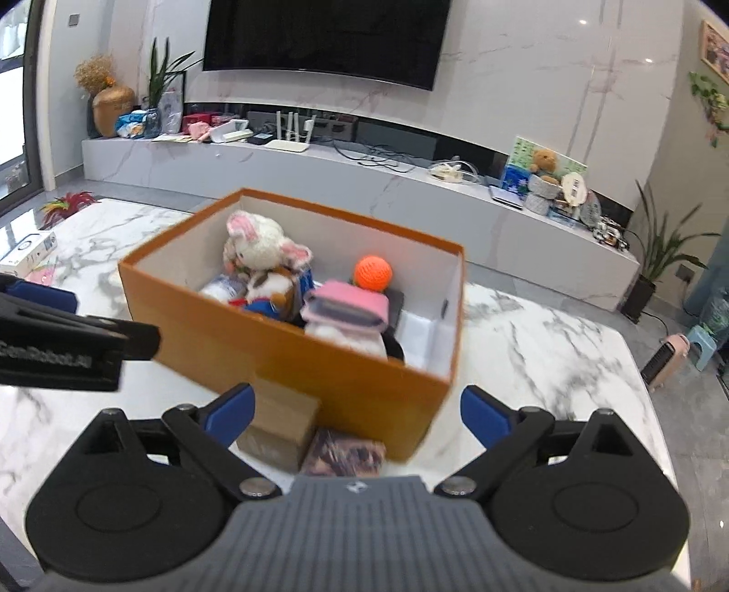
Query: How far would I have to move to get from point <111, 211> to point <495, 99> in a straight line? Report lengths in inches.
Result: About 60.4 inches.
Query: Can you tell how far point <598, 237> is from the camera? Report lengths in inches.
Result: It's roughly 51.0 inches from the lens.
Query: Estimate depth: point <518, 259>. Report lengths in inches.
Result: It's roughly 55.8 inches from the lens.
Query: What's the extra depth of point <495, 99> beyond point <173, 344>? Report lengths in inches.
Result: 38.1 inches behind.
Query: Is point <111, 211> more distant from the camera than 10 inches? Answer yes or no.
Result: yes
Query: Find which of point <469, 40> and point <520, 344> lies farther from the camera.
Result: Farther: point <469, 40>
